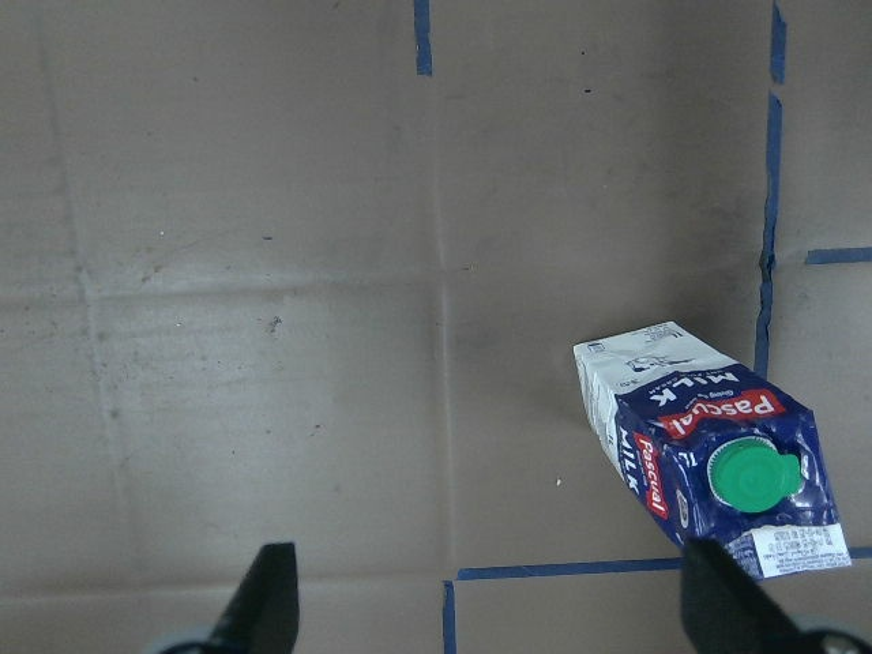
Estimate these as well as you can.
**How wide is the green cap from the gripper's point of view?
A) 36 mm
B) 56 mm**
A

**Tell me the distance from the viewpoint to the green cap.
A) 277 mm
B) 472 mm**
A

